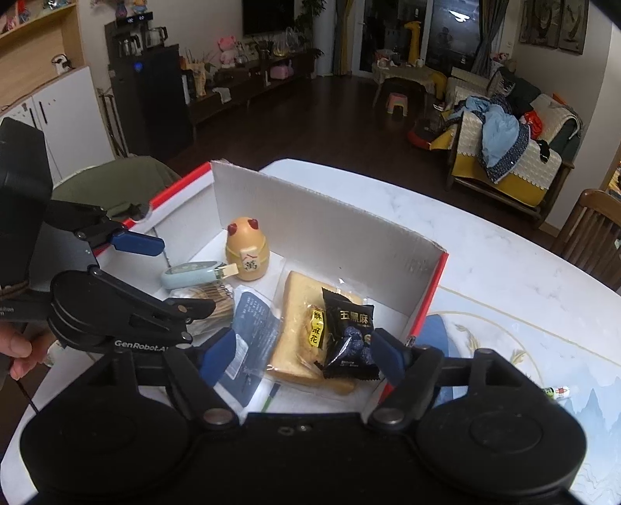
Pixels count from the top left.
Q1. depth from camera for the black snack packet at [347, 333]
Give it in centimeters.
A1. 23.5 cm

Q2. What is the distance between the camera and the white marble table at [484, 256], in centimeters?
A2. 37.8 cm

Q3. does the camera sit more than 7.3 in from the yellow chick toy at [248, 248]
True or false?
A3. true

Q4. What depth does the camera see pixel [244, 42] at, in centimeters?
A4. 253.7 cm

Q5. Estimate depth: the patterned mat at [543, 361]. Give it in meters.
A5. 0.262 m

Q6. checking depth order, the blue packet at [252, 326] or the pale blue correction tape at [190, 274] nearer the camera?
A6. the blue packet

